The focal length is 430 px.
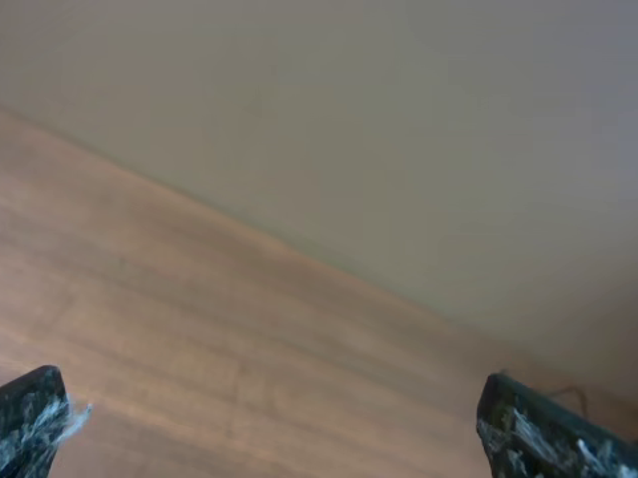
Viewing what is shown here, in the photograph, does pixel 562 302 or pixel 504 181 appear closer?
pixel 504 181

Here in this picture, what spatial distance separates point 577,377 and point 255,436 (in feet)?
2.49

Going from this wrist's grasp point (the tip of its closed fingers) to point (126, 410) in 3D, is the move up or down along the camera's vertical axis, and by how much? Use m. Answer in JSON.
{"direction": "down", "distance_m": 0.094}

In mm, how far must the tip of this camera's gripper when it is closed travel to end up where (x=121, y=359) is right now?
296

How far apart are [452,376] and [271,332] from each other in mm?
288

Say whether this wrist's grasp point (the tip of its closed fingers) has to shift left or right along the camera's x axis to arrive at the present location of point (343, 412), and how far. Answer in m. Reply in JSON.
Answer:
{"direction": "right", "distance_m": 0.034}

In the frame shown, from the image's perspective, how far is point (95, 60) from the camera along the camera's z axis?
0.54 meters

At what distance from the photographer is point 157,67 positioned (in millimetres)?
552

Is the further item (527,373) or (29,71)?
(527,373)

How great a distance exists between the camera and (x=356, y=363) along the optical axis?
517mm

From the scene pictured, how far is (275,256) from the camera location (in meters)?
0.62

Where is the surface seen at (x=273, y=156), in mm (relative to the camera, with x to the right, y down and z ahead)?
(-67, -120, 621)

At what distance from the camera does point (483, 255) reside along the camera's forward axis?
0.73m

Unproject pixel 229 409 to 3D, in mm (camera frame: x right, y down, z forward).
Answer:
(-77, 145, 360)

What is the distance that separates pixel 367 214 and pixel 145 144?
345mm

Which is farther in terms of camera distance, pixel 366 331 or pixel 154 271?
pixel 366 331

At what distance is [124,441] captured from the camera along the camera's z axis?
288 millimetres

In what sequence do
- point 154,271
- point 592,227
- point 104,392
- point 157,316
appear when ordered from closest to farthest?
point 104,392 → point 157,316 → point 154,271 → point 592,227

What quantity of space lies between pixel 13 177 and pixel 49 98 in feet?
0.54

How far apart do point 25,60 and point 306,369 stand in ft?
1.75

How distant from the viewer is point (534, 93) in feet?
2.01

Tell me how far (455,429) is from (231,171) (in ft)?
1.46

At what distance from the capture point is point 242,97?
0.58 meters

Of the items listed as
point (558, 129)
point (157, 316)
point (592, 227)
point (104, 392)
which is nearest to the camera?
point (104, 392)

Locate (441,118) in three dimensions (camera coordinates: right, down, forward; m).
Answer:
(0.169, -0.167, 0.618)

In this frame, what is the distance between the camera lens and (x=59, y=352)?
31.3cm

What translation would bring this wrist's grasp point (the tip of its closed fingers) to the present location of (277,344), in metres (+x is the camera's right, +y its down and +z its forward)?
(-0.036, 0.080, 0.371)
